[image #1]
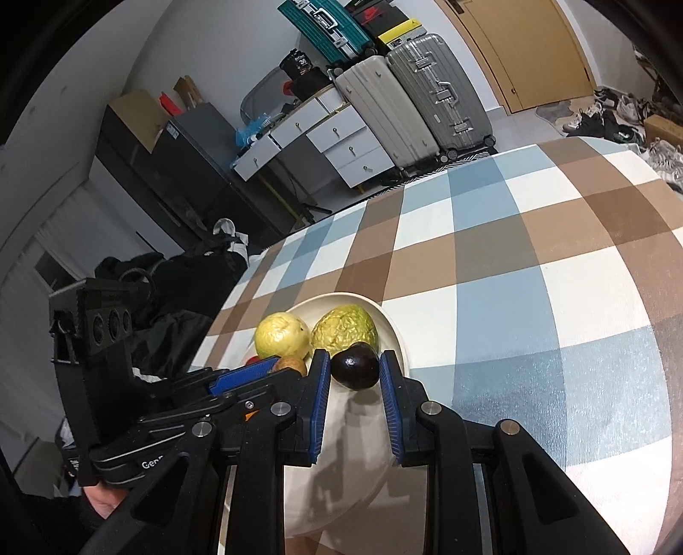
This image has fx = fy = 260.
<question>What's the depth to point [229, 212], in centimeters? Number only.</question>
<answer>191.2</answer>
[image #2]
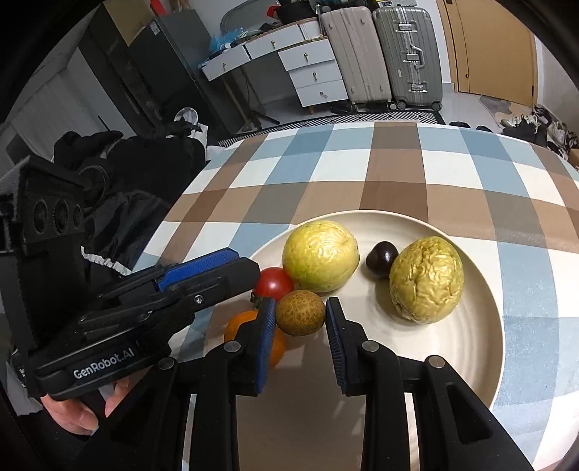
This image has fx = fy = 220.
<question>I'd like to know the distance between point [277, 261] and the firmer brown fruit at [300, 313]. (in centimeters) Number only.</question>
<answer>7.4</answer>
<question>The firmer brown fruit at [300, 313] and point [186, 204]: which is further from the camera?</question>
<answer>point [186, 204]</answer>
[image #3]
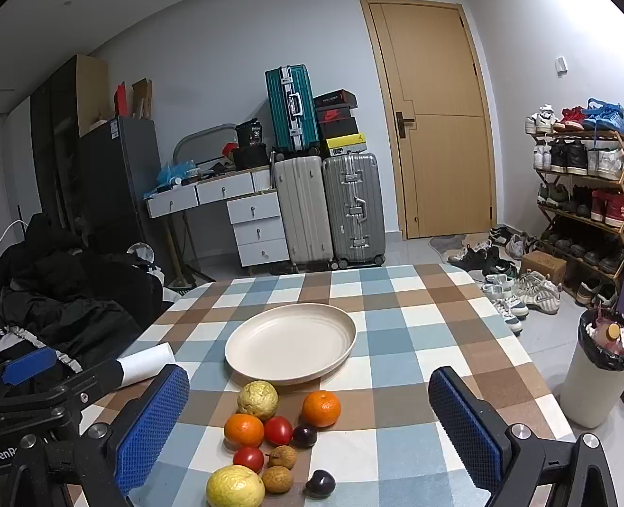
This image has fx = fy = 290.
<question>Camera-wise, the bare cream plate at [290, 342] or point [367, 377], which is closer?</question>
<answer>point [367, 377]</answer>
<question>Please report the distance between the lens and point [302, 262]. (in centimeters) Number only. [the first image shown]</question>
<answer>37.7</answer>
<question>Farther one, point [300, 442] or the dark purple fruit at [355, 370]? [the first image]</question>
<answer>dark purple fruit at [355, 370]</answer>
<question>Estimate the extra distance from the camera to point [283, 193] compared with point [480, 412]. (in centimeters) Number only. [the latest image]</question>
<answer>176.9</answer>
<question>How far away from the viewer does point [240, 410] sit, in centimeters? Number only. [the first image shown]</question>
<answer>12.1</answer>
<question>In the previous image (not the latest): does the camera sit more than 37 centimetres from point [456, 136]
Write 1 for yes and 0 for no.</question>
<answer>0</answer>
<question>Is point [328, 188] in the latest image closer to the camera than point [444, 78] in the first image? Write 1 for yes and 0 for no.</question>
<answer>0</answer>
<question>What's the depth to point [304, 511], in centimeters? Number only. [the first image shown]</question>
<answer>12.4</answer>
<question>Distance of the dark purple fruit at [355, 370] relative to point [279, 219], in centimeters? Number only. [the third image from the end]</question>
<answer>210.0</answer>
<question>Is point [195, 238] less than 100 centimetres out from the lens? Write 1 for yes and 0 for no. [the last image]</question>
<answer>0</answer>
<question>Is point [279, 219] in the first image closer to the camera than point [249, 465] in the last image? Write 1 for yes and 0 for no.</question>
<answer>0</answer>
